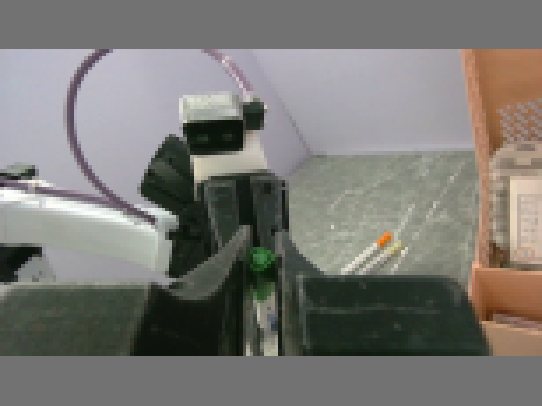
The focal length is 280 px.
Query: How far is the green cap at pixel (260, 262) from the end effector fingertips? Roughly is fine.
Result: 2 cm
